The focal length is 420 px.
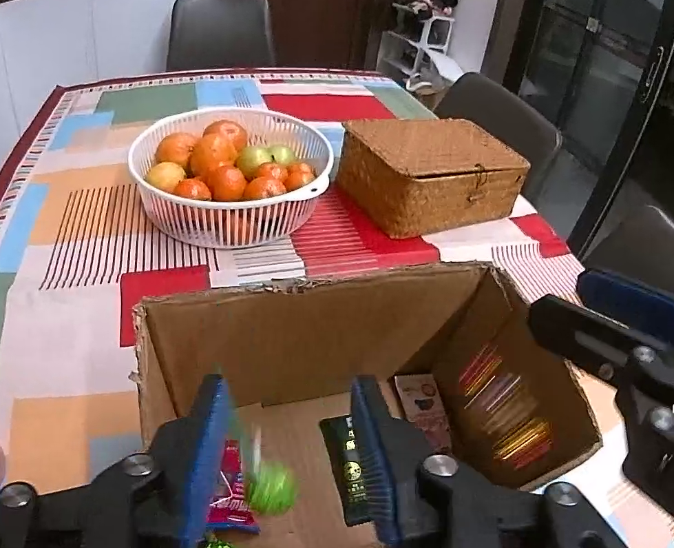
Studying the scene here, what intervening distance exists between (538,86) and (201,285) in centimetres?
175.7

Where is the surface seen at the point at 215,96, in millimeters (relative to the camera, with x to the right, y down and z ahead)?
(-248, -373, 807)

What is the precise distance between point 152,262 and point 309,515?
0.312 m

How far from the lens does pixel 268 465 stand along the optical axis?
0.950 ft

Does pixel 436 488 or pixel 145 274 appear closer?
pixel 436 488

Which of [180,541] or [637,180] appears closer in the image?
[180,541]

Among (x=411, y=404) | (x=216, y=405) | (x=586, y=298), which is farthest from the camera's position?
(x=411, y=404)

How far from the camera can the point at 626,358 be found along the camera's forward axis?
0.327 feet

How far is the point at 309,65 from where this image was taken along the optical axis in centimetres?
226.3

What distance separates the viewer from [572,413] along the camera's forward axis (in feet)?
0.712

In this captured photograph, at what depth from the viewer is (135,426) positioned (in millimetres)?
301

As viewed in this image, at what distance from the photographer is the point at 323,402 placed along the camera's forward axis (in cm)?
34.1

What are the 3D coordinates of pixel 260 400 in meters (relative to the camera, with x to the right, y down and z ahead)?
(-0.058, 0.098, 0.315)

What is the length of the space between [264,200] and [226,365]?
0.204 metres

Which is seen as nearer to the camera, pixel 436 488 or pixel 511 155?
pixel 436 488

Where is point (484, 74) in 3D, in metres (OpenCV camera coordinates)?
(0.701, -0.914, 1.724)

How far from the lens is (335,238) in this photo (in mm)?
513

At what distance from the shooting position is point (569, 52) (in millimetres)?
1348

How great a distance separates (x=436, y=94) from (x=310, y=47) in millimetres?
829

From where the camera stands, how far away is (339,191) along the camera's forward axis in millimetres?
592

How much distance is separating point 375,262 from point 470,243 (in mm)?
149

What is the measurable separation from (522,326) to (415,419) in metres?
0.121

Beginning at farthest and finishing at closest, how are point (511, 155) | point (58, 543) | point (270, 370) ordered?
1. point (511, 155)
2. point (270, 370)
3. point (58, 543)
